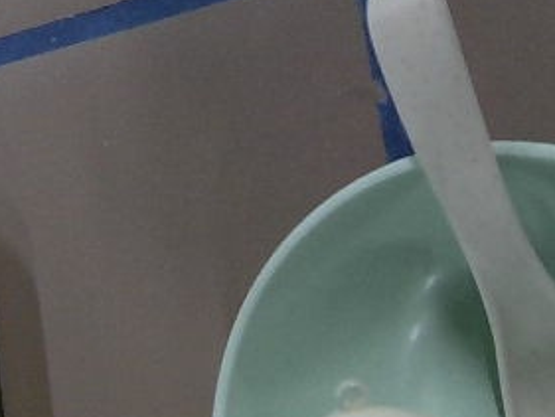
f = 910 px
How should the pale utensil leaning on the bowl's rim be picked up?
Grip it gently by its handle and lift it slowly so the bowl doesn't tip.
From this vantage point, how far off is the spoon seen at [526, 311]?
roughly 21.6 cm
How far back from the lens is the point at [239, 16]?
roughly 27.7 cm
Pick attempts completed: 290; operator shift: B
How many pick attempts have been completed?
290 pick attempts
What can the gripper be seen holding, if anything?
Nothing that can be seen
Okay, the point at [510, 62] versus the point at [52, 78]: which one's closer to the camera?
the point at [510, 62]
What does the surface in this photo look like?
It is a plain brownish-grey surface with strips of blue tape on it.
